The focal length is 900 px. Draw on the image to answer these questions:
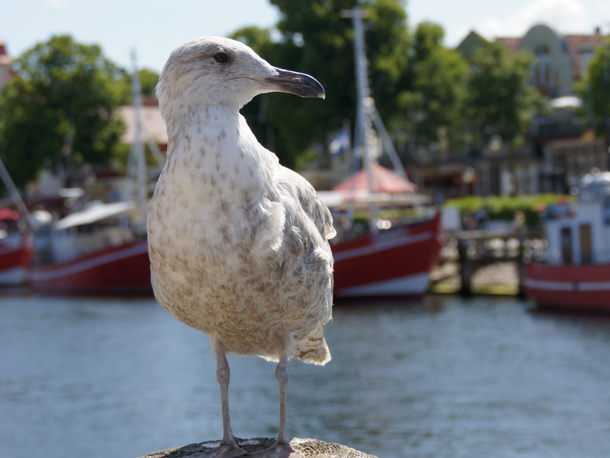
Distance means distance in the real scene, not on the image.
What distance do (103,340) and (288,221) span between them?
84.0 feet

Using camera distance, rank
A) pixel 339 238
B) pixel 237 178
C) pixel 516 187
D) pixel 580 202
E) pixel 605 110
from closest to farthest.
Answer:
pixel 237 178
pixel 580 202
pixel 339 238
pixel 605 110
pixel 516 187

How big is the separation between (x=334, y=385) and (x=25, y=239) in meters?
34.6

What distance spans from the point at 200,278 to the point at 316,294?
0.60 metres

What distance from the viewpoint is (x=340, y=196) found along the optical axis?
120ft

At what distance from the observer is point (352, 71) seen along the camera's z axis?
4596cm

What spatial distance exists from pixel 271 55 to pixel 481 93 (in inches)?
454

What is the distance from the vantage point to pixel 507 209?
4151 centimetres

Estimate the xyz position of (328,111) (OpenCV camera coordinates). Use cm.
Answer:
(122, -609, 4651)

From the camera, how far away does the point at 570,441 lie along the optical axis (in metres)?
15.8

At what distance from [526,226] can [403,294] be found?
8278 millimetres

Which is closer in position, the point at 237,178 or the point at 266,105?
the point at 237,178

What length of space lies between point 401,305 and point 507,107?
19353mm

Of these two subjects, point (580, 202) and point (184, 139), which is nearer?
point (184, 139)

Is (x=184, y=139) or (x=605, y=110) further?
(x=605, y=110)

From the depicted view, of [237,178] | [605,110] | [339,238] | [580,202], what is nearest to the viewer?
[237,178]

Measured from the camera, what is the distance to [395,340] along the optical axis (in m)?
25.9

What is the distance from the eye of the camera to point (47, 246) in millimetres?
49449

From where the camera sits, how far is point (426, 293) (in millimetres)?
35185

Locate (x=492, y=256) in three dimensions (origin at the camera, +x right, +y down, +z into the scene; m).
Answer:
(7.62, 1.10, 36.41)

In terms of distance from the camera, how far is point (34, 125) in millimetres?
57909

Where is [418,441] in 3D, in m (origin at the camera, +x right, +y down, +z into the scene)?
(2.06, 3.84, 16.25)

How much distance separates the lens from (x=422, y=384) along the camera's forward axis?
67.0 feet
